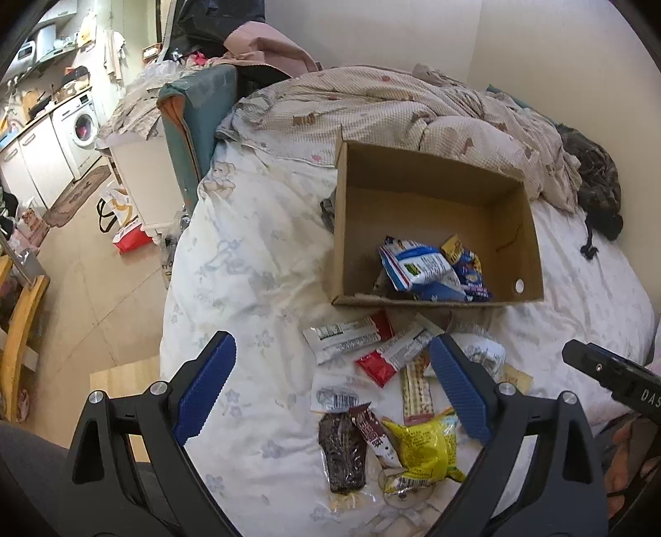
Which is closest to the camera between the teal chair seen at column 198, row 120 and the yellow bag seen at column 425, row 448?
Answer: the yellow bag
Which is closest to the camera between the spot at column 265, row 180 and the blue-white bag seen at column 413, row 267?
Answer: the blue-white bag seen at column 413, row 267
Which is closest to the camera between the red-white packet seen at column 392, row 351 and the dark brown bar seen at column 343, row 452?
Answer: the dark brown bar
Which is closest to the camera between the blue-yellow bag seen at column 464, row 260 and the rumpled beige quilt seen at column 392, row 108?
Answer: the blue-yellow bag
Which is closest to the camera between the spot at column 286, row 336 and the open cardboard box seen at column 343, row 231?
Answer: the open cardboard box seen at column 343, row 231
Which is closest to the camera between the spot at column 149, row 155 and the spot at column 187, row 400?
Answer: the spot at column 187, row 400
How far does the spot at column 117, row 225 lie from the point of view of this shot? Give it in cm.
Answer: about 91.9 centimetres
